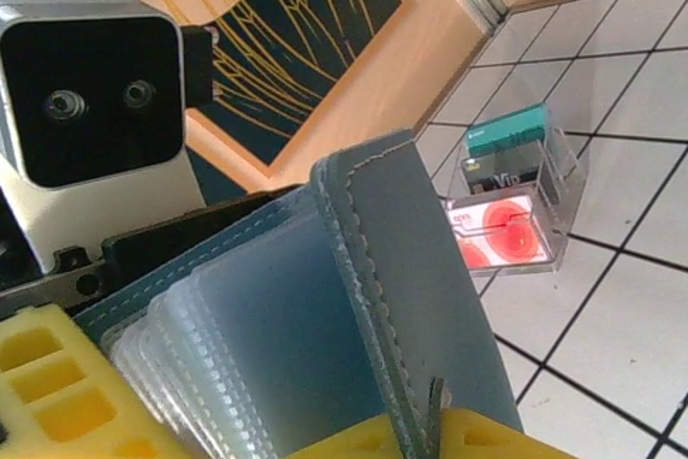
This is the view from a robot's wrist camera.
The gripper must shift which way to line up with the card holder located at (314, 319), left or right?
Left.
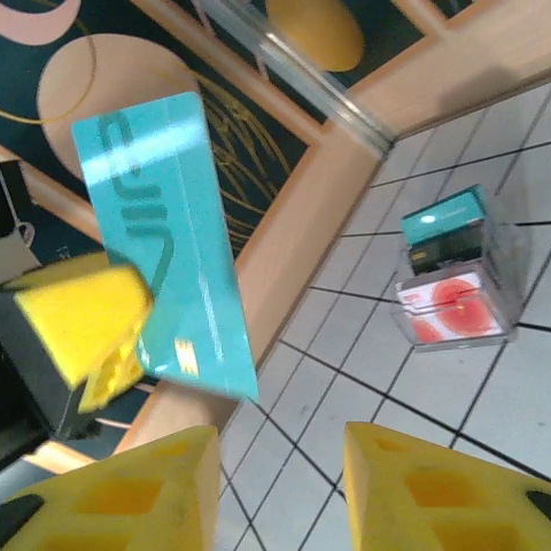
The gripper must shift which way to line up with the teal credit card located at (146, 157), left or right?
Left.
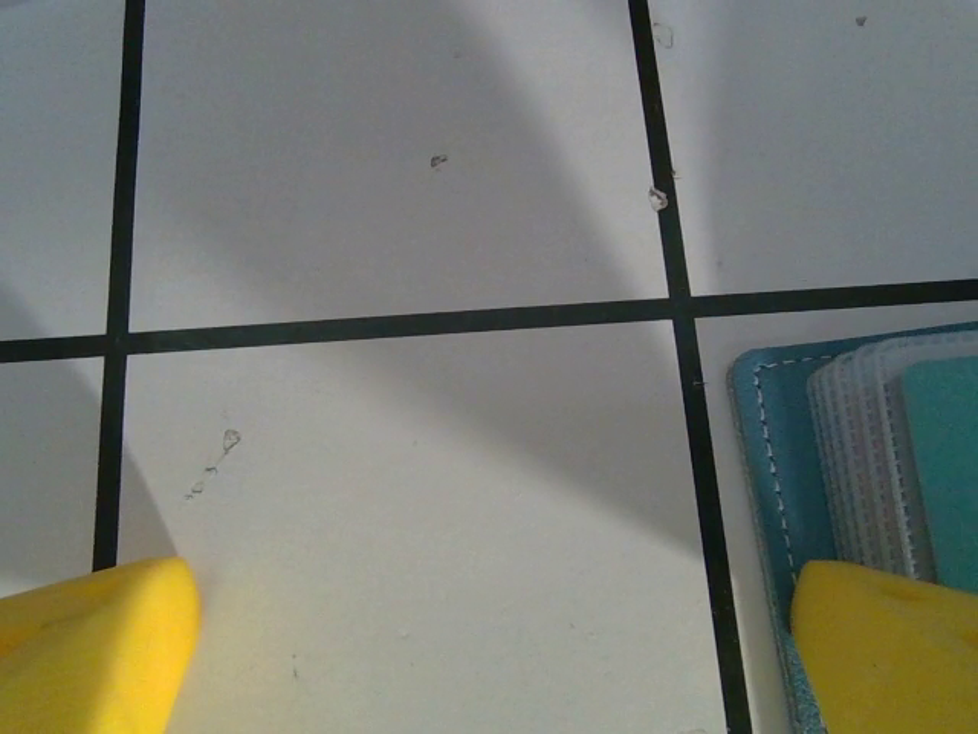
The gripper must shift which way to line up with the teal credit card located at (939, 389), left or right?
Right.
